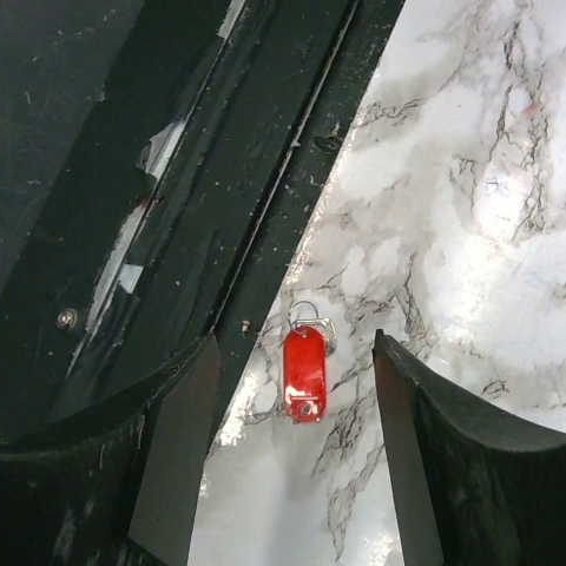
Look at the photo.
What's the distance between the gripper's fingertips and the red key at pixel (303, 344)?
about 9.5 centimeters
